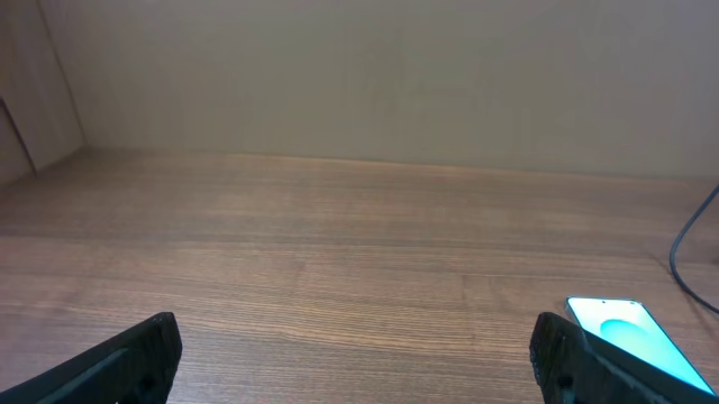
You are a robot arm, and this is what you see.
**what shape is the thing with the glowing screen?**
a flat rectangle with rounded corners

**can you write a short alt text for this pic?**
a robot gripper's two dark fingers reach over a mostly bare wood-grain surface with a lit-up phone and a dark cable on the right.

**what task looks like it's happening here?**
it's not clear, since the gripper is open and isn't holding or touching anything obvious.

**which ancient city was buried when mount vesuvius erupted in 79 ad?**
pompeii

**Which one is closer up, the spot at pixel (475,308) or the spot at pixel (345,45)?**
Of the spot at pixel (475,308) and the spot at pixel (345,45), the lower depth value goes to the spot at pixel (475,308).

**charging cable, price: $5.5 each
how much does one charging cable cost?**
one charging cable costs $5.5.

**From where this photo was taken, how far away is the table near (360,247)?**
The table near (360,247) sits 41.9 cm from the camera.

